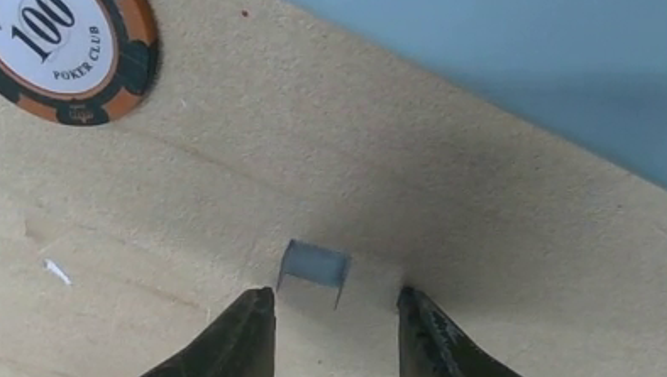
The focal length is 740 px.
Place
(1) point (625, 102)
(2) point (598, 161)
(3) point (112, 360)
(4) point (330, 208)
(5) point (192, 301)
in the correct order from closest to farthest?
(1) point (625, 102)
(2) point (598, 161)
(4) point (330, 208)
(5) point (192, 301)
(3) point (112, 360)

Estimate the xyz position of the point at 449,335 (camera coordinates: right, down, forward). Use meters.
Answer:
(0.019, 0.024, 0.120)

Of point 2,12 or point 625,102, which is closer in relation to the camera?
point 625,102

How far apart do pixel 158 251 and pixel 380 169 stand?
5.6 centimetres

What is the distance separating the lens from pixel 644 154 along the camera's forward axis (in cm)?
6.7

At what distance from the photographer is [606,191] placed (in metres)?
0.121

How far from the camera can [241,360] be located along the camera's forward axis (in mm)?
106

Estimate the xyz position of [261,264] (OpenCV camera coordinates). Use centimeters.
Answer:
(-1.5, 1.6, 15.3)

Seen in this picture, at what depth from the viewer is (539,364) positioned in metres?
0.150

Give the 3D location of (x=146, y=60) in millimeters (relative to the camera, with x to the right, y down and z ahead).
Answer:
(-31, -21, 125)

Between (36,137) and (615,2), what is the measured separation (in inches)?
4.73

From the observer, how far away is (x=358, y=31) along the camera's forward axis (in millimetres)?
64

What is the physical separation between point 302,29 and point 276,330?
75mm

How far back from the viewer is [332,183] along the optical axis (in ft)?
0.440

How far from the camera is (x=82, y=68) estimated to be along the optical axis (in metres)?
0.129

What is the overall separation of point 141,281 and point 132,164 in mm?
34

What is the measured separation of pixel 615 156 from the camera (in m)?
0.069

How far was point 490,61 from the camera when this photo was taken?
0.063 metres

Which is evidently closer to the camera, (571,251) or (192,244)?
(571,251)

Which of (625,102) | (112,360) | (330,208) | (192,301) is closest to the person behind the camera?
(625,102)

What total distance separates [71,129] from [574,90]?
0.349 ft

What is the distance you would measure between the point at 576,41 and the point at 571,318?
9.2cm

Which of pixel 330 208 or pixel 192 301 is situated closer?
pixel 330 208
